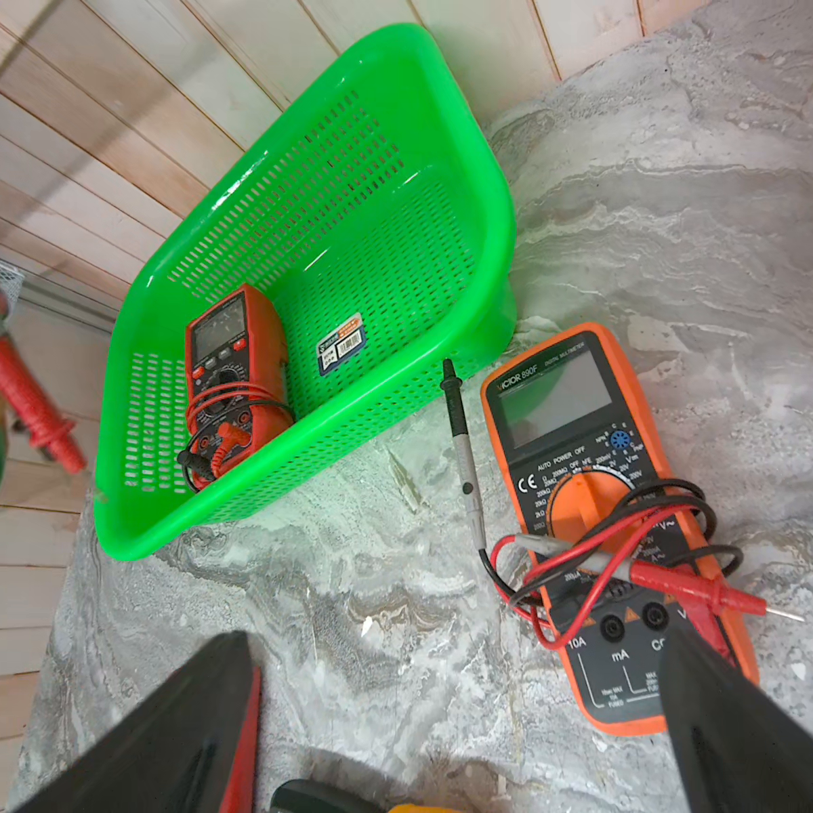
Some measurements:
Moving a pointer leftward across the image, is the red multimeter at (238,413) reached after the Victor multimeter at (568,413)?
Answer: Yes
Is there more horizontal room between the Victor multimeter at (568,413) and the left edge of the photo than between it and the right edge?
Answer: Yes
